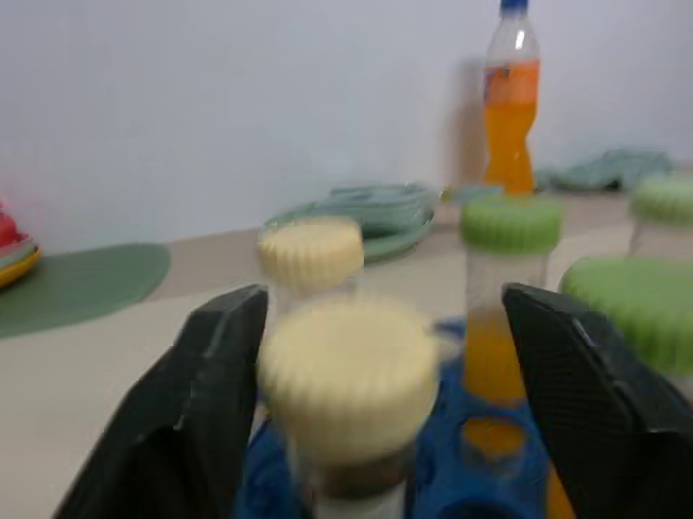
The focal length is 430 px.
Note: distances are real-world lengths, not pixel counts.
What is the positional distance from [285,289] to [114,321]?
0.934 feet

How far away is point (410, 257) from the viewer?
42.7cm

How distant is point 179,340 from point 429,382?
47mm

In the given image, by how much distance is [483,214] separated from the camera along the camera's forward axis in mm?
132

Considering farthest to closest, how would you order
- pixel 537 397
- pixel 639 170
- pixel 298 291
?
pixel 639 170, pixel 298 291, pixel 537 397

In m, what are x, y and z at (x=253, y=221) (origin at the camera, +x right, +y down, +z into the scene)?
(-0.120, -0.052, 0.555)

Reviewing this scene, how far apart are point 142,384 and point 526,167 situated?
1.774 feet

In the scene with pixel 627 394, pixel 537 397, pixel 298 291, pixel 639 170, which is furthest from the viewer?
pixel 639 170

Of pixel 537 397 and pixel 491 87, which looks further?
pixel 491 87

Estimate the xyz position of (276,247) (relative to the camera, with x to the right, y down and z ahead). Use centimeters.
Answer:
(-2.0, -0.4, 12.4)

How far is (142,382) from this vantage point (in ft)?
0.21

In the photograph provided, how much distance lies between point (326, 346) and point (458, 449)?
0.08 m

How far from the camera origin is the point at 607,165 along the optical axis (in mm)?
586

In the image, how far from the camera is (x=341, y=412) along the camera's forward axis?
0.246 feet

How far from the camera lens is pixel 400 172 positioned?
0.57 metres

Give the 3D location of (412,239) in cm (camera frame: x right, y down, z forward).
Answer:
(6.5, -2.2, 42.8)

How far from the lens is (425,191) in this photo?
46.5 cm

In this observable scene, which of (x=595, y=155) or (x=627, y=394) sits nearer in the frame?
(x=627, y=394)

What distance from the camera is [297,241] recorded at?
127 mm

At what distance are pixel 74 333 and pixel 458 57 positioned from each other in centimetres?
51.7

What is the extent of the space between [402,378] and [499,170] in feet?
1.63

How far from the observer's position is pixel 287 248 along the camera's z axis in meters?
0.12

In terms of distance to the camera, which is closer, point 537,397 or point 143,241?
point 537,397
